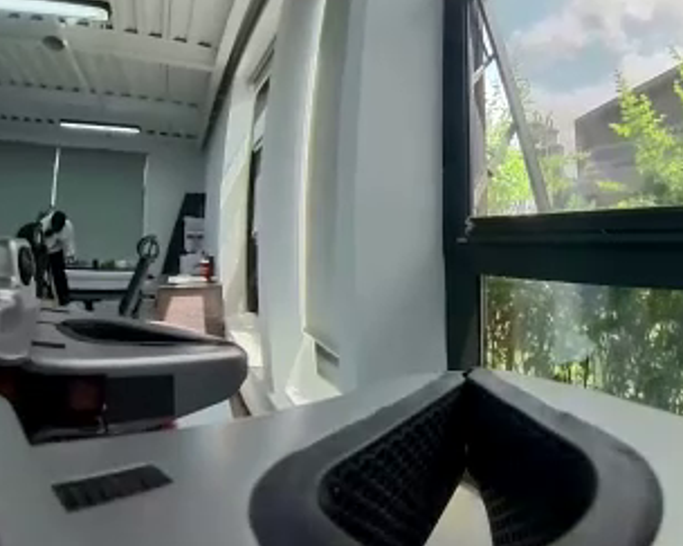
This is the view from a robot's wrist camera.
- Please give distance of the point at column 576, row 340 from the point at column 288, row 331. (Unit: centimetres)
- Just about 120.7 cm.
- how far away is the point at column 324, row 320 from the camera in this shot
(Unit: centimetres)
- Somewhere near 138.4 cm.
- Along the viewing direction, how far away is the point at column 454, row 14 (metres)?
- About 0.703 m from the camera.
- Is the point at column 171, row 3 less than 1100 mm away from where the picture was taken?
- No
